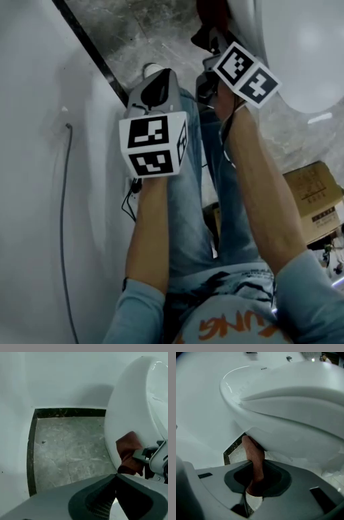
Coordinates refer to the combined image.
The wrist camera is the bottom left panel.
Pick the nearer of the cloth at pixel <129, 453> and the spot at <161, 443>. The spot at <161, 443>.
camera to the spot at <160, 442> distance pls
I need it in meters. 0.100 meters.
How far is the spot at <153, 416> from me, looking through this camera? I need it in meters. 0.180 meters.
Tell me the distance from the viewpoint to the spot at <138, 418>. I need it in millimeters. 224 millimeters.
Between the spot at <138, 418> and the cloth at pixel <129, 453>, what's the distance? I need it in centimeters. 12.5 centimeters.
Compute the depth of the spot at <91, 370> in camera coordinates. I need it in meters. 0.449 meters.
